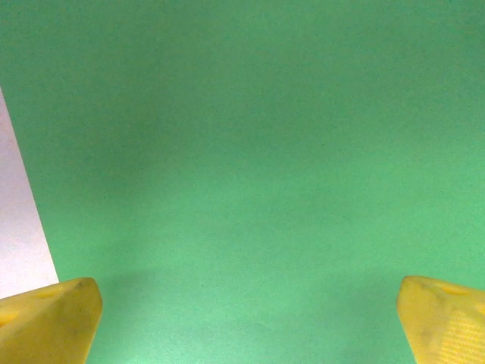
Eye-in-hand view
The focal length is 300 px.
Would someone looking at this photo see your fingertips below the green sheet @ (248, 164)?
yes
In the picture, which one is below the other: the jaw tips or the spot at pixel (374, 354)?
the spot at pixel (374, 354)
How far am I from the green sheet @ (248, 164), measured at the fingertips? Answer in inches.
2.0
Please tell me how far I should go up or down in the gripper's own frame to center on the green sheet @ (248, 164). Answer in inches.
up by 1.0
